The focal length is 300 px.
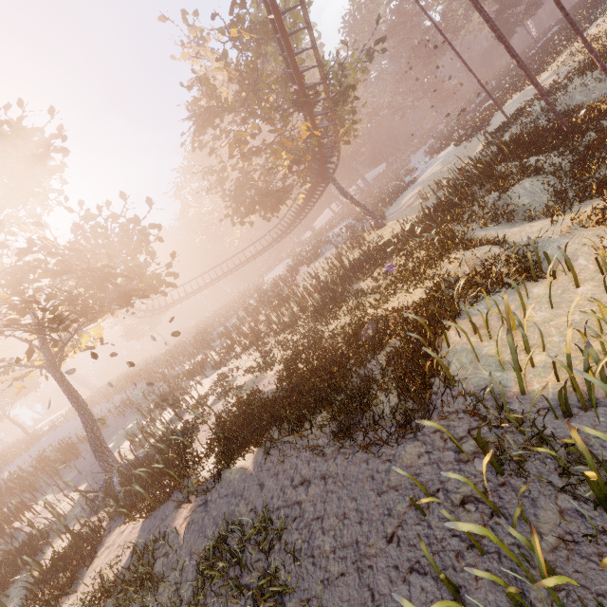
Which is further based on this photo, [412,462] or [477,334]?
[477,334]

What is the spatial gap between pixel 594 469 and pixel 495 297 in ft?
20.7

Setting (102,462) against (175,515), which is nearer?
(175,515)

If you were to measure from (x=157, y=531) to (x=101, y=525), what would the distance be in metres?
3.45

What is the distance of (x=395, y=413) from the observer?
632 cm

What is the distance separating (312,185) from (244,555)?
27.8 metres

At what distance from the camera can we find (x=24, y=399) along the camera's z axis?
71812 mm

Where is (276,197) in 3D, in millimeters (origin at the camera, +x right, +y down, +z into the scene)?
(-2147, -8401, 24109)

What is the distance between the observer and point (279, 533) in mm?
5363

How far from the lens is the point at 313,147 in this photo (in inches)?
842

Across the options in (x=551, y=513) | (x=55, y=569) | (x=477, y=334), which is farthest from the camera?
(x=55, y=569)

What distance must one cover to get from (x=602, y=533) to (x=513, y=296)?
20.8ft

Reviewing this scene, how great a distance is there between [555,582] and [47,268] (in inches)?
557

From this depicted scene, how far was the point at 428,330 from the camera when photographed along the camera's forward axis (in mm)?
7578

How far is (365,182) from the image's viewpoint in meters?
75.9

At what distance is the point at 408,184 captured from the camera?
119 ft

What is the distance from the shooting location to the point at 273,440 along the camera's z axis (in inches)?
335

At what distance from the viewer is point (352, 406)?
720cm

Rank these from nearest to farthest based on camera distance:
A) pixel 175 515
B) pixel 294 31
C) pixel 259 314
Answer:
pixel 175 515 < pixel 294 31 < pixel 259 314

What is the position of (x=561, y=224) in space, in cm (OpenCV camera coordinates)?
(815, -250, 957)

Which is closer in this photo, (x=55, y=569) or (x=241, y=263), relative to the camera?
(x=55, y=569)

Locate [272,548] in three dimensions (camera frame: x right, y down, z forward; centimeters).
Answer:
(-54, 430, 533)

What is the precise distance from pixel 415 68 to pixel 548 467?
7986 cm
